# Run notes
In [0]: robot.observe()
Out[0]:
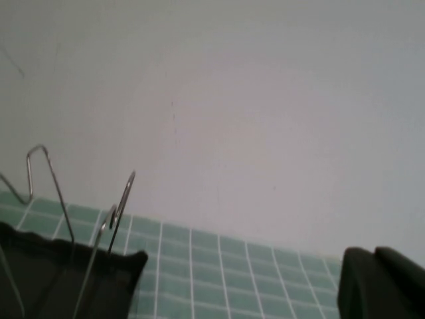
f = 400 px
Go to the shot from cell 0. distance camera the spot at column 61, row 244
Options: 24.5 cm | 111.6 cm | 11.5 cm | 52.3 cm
52.3 cm
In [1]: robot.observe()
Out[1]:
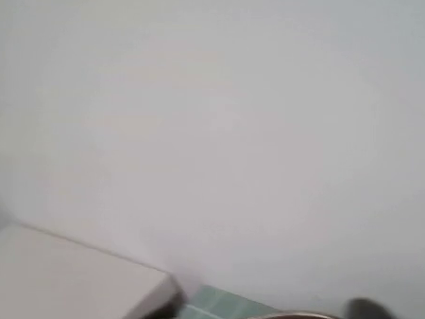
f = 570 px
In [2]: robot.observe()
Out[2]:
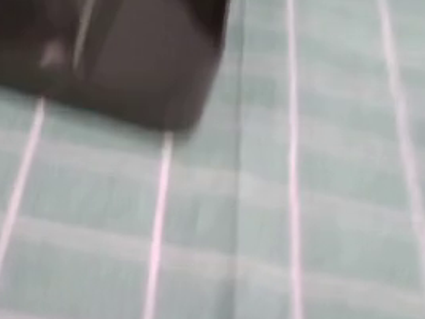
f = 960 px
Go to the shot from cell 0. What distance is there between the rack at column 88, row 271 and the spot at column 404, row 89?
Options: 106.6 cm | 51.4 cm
51.4 cm
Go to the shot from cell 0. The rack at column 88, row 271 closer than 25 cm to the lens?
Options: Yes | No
No
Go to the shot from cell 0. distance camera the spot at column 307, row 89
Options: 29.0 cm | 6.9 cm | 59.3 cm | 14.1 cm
59.3 cm
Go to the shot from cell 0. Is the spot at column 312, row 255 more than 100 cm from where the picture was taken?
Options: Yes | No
No
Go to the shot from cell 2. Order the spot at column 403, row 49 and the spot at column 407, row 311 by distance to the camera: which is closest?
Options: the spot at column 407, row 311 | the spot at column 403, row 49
the spot at column 407, row 311
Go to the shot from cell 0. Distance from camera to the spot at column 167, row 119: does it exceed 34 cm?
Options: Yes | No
Yes
